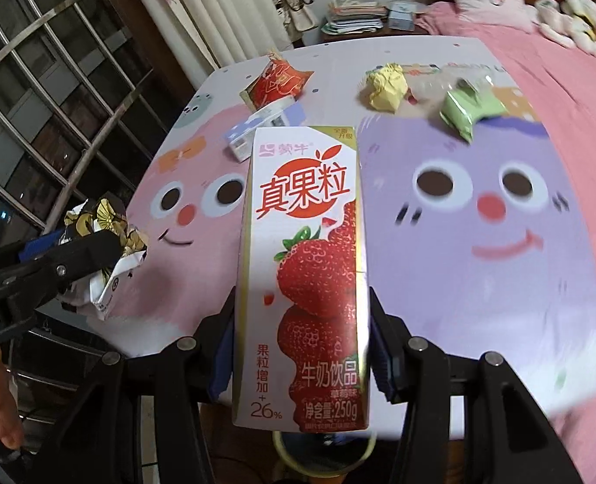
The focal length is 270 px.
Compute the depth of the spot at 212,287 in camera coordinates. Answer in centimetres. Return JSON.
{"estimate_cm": 31.8}
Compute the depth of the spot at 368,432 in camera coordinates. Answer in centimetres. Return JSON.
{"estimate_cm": 19.8}
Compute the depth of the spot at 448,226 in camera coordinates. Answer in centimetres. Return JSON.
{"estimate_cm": 25.7}
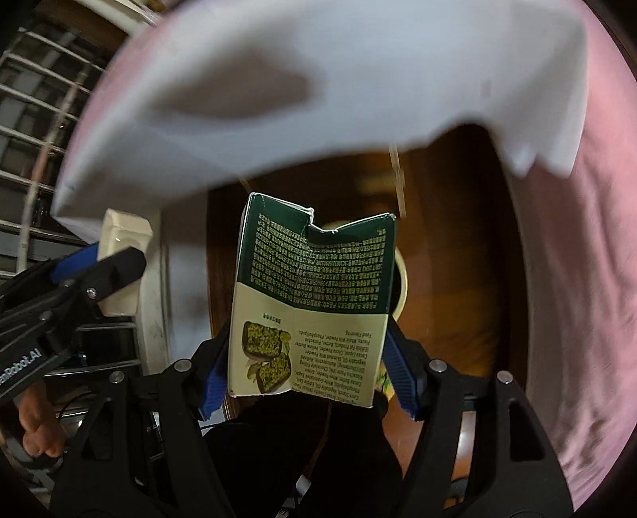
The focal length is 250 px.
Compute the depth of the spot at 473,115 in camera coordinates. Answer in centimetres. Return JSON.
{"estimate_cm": 17.1}
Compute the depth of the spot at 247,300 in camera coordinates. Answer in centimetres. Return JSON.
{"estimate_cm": 8.9}
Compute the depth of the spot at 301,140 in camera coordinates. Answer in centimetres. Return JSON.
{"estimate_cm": 22.0}
